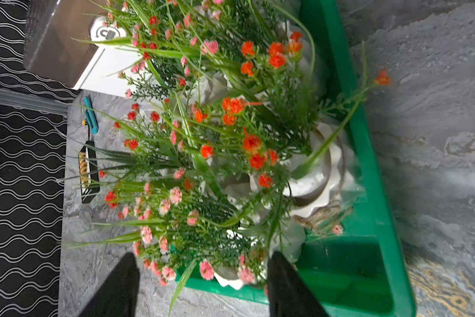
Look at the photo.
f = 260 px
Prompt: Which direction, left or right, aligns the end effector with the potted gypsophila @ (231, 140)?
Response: Should be right.

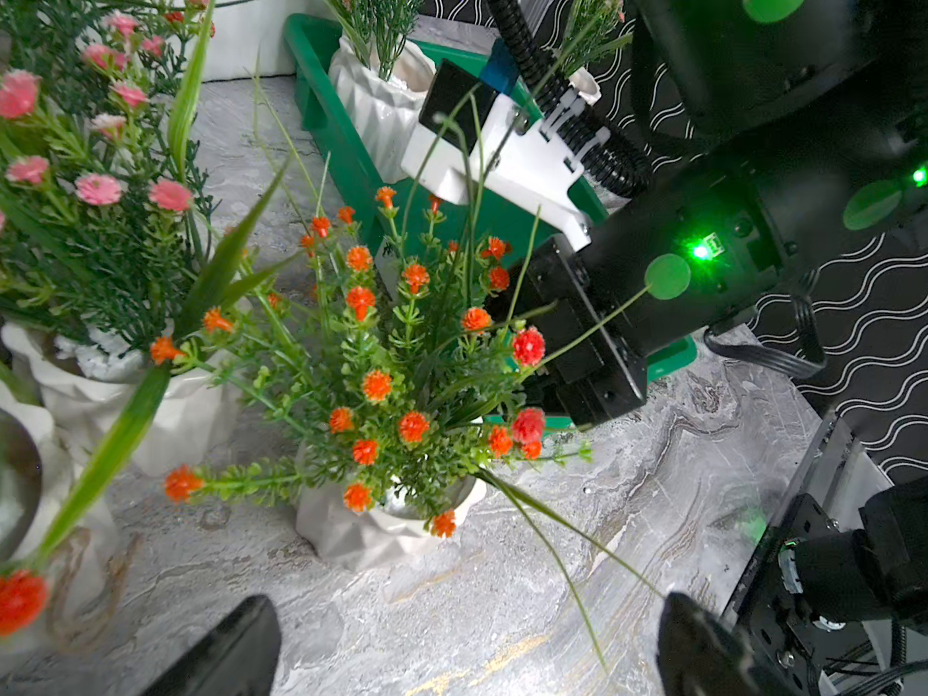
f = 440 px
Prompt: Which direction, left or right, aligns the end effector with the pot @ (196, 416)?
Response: Should be left.

